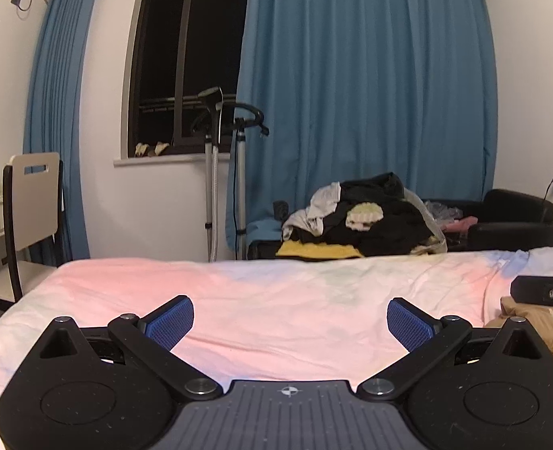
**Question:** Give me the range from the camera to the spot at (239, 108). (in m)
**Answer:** 1.246 m

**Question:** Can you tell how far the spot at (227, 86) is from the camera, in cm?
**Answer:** 160.7 cm

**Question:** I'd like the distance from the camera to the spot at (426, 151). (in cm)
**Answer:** 161.7 cm

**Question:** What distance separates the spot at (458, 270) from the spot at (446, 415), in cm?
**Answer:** 67.1 cm

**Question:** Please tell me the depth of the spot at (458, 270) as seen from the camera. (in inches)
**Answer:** 23.4 in

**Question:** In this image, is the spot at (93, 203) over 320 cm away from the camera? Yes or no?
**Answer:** No

